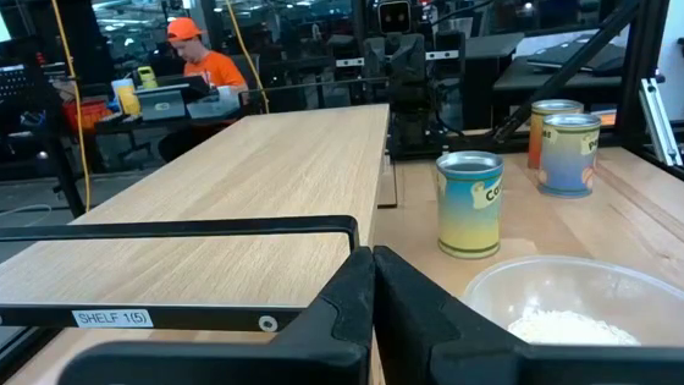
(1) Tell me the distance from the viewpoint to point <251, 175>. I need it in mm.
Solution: Maybe 301 mm.
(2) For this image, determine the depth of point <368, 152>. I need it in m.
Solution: Maybe 0.32 m.
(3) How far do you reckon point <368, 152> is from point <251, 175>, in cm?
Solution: About 10 cm apart.
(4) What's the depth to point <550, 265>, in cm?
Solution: Looks like 32 cm.
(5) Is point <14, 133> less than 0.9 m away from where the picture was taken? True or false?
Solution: False.
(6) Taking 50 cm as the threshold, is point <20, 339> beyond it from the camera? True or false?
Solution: False.
